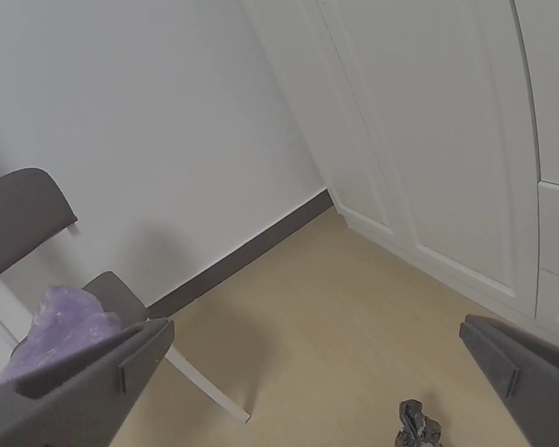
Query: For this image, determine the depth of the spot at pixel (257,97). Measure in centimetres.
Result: The estimated depth of the spot at pixel (257,97) from the camera is 114.6 cm.
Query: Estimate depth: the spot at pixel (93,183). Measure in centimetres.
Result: In camera coordinates, the spot at pixel (93,183) has a depth of 103.8 cm.
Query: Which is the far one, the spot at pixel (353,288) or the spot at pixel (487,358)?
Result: Comparing how far the spot at pixel (353,288) and the spot at pixel (487,358) are from the camera, the farther is the spot at pixel (353,288).
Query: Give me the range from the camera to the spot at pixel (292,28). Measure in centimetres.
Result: The depth of the spot at pixel (292,28) is 67.6 cm.
